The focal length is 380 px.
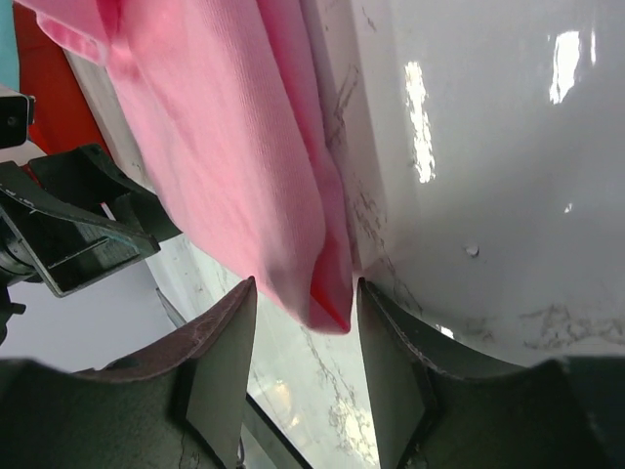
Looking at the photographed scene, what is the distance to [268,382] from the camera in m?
0.370

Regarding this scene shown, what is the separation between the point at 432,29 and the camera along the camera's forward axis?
8.3 centimetres

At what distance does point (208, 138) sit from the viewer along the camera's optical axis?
142mm

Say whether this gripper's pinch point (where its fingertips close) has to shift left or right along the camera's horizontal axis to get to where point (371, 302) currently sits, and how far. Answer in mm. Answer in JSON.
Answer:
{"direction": "right", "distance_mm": 21}

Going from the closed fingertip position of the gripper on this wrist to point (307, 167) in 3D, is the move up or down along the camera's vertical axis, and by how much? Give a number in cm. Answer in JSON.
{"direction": "up", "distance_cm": 4.1}

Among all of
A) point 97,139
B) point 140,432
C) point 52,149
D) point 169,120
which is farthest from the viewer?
point 97,139

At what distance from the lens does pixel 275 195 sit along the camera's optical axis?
117 mm

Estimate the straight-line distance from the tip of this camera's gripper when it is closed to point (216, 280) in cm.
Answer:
22.4

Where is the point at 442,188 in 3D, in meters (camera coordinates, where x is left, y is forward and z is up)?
(-0.035, 0.100, 0.012)

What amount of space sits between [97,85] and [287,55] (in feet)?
1.239

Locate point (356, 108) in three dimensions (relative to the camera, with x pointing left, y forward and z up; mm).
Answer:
(-14, 112, 37)

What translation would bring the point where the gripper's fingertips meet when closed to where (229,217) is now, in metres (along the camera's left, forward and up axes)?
(0.032, 0.012, 0.028)

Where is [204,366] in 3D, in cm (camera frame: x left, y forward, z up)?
(2.2, 7.7, -2.7)

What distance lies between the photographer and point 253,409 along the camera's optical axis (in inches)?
19.80

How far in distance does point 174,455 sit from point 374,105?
9.4cm

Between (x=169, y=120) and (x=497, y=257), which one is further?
(x=169, y=120)

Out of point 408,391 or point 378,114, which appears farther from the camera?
point 378,114

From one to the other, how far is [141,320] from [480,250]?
0.918 metres

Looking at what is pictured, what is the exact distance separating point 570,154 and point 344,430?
9.15 inches

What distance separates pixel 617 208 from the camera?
0.229 feet

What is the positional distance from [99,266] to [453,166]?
26.3 centimetres

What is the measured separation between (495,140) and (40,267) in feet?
0.977

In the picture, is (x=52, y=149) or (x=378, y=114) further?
(x=52, y=149)

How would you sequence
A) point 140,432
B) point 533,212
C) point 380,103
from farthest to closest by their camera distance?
point 380,103
point 533,212
point 140,432

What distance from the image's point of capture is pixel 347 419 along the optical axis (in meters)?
0.237

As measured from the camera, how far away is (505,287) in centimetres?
9.8

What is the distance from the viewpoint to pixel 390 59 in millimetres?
95
